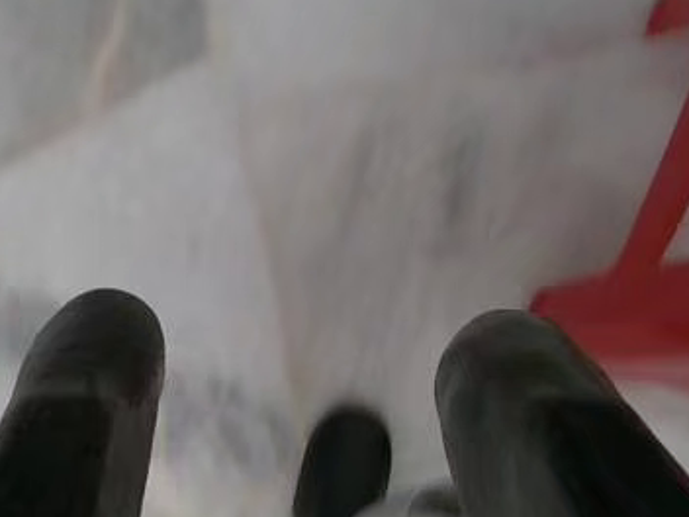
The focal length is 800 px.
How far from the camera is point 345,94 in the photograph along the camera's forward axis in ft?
2.204

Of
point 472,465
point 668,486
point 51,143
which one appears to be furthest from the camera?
point 51,143

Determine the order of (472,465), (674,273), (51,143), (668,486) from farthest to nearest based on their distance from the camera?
(51,143)
(674,273)
(472,465)
(668,486)

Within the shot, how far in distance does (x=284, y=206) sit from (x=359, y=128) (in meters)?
0.090

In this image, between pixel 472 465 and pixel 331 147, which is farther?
pixel 331 147

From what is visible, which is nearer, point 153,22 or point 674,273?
point 674,273

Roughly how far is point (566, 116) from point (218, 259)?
0.316m

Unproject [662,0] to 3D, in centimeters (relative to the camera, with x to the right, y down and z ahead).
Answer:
(26.7, -21.7, 73.1)

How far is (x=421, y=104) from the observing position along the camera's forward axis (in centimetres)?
68.2

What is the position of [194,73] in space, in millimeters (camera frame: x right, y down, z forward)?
(-124, -151, 653)

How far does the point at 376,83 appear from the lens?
2.222 feet

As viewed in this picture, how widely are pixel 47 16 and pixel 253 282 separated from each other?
275mm

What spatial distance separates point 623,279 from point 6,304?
46.4cm

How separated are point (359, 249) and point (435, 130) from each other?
4.66 inches

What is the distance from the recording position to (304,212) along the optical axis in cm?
65.7

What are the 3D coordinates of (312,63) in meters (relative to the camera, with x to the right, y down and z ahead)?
(-0.029, -0.159, 0.670)

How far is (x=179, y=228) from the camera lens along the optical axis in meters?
0.639

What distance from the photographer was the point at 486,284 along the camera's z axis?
67.9 centimetres

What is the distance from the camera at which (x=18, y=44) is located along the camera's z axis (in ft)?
2.074

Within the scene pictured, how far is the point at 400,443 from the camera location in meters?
0.654

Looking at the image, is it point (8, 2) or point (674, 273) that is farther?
point (8, 2)

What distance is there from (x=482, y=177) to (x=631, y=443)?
2.052 feet

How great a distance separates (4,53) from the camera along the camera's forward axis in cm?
63.0
